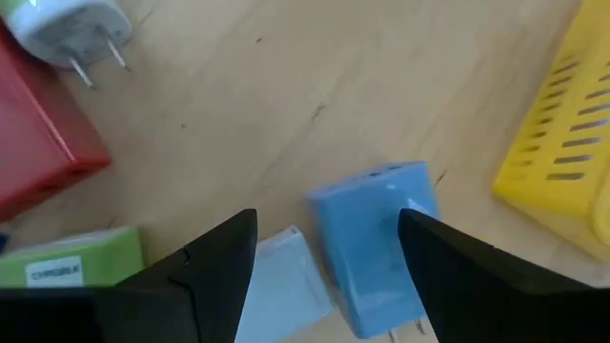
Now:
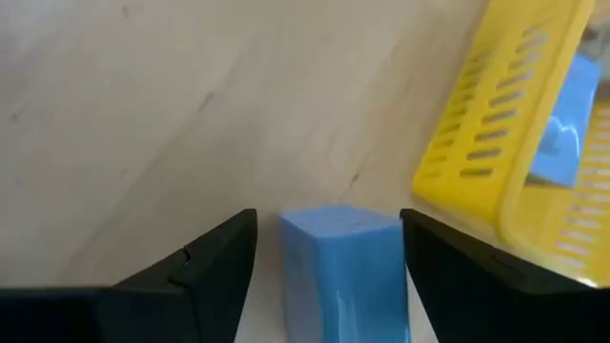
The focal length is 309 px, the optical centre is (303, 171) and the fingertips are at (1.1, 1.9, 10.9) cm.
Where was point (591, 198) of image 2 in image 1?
out of view
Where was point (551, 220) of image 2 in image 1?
out of view
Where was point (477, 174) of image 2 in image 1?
[567, 177]
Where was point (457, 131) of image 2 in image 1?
[543, 138]
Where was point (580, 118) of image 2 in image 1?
out of view
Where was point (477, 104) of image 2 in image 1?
[563, 112]
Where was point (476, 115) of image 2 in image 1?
[563, 123]
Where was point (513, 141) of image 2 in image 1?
[605, 148]
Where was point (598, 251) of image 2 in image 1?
out of view
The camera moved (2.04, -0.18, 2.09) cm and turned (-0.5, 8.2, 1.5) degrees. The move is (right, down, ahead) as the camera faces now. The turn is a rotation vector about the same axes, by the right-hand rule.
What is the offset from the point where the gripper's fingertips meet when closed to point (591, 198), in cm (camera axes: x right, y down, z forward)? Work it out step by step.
Match in image 1: out of view, so can't triangulate
Depth ≈ 14.4 cm
Right of the camera ≈ 13.6 cm
Down from the camera ≈ 1.3 cm
From the fingertips = (right, down, depth) - fingertips = (13.6, 1.3, 14.4) - (1.1, 1.9, 10.9) = (12.5, -0.6, 3.5) cm
Between the fingers? no
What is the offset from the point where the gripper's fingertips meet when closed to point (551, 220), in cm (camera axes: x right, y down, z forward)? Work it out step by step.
Match in image 1: out of view, so can't triangulate
Depth ≈ 14.9 cm
Right of the camera = (x - centre x) · depth / focal length = (551 - 303) · 14.9 / 309 = 12.0 cm
Down from the camera = (y - centre y) · depth / focal length = (220 - 171) · 14.9 / 309 = 2.4 cm
From the fingertips = (right, down, depth) - fingertips = (12.0, 2.4, 14.9) - (1.1, 1.9, 10.9) = (10.9, 0.5, 4.0) cm
Between the fingers? no
